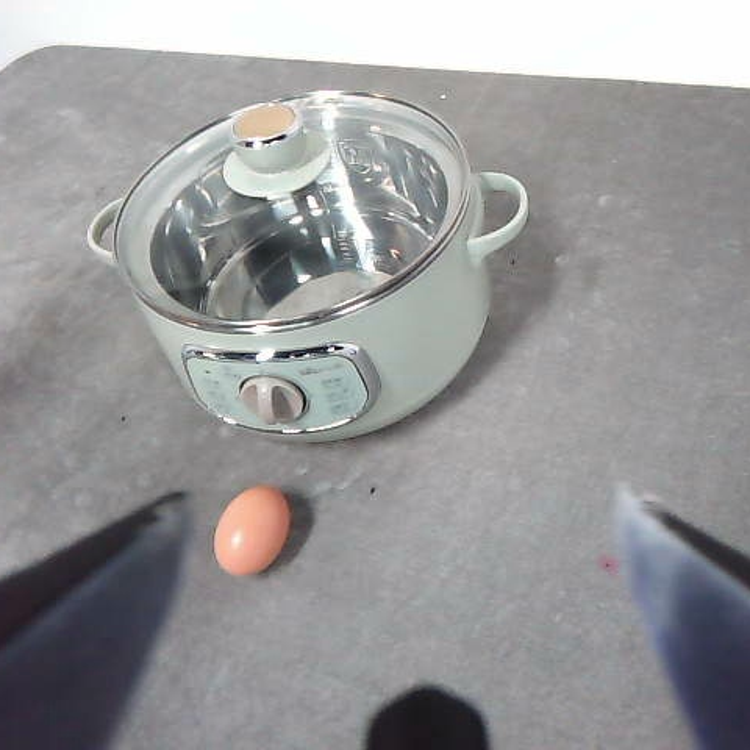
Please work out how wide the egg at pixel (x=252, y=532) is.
approx. 4.3 cm
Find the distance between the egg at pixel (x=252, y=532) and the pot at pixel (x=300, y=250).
approx. 24.6 cm
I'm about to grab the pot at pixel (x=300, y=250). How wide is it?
approx. 22.8 cm
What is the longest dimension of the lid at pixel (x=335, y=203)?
approx. 23.0 cm
